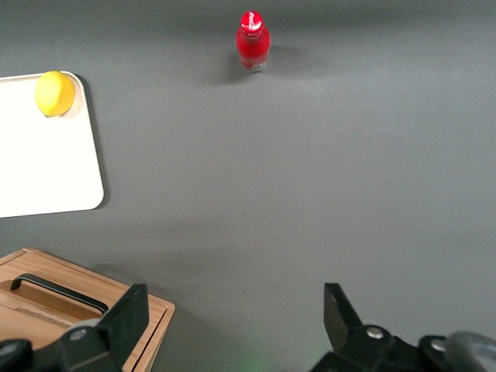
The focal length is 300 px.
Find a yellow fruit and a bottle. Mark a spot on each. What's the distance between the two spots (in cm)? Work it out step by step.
Yellow fruit: pixel (54, 91), depth ≈ 52.1 cm
Bottle: pixel (252, 35), depth ≈ 41.6 cm
Gap across the image ≈ 35.1 cm
Depth gap = 52.1 - 41.6 = 10.5 cm
Straight-line distance = √(gap across the image² + depth gap²) = √(35.1² + 10.5²) = 36.6 cm
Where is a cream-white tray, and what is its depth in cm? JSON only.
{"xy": [49, 160], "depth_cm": 58.3}
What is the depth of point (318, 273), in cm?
62.1
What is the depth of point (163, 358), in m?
0.657
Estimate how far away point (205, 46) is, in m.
0.547
